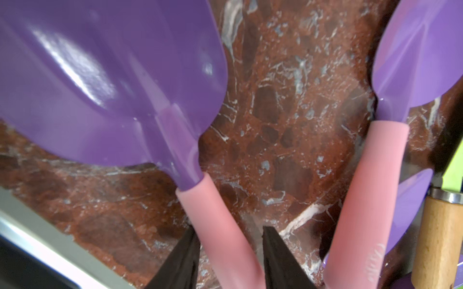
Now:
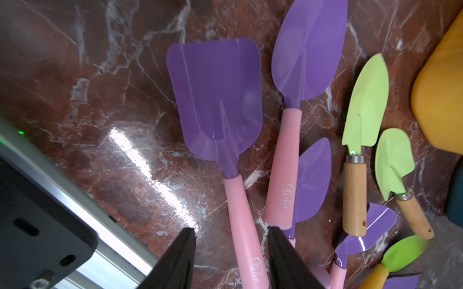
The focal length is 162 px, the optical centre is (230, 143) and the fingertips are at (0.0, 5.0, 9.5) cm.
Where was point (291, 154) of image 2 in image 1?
[386, 197]
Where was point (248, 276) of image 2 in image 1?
out of view
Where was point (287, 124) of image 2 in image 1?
[381, 146]
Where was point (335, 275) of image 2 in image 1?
out of view
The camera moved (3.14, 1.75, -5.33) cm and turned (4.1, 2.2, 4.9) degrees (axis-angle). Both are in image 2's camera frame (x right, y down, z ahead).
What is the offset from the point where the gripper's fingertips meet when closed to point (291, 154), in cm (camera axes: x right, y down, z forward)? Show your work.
Same point in image 1: (386, 197)
Lens distortion: small
Corrected for the turn = (386, 197) rotated by (-4.1, -2.2, -4.9) degrees = (382, 195)
Parallax in x = 382 - 291 = 91 px
Pixels from centre = 382 - 230 = 152 px
Depth = (focal length · move right - pixels from centre · move ahead) / parallax = (162 · 3.14 - 152 · (-5.33)) / 91 = (508.68 - (-810.16)) / 91 = 1318.84 / 91 = 14.5 cm
Right of the camera = (x - centre x) · depth / focal length = (291 - 230) · 14.5 / 162 = 5.5 cm
Down from the camera = (y - centre y) · depth / focal length = (154 - 143) · 14.5 / 162 = 1.0 cm
From the fingertips = (right, down, depth) - fingertips = (5.5, 1.0, 14.5) - (0.0, 5.0, 9.5) = (5.5, -4.0, 5.0) cm
Is that point where the fingertips would close? no
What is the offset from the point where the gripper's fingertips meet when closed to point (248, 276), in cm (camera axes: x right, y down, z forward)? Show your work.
Same point in image 1: out of view, so can't triangulate
Depth ≈ 13.9 cm
Right of the camera ≈ 1.5 cm
Down from the camera ≈ 10.7 cm
From the fingertips = (right, down, depth) - fingertips = (1.5, 10.7, 13.9) - (0.0, 5.0, 9.5) = (1.5, 5.7, 4.4) cm
Is that point where the fingertips would close? no
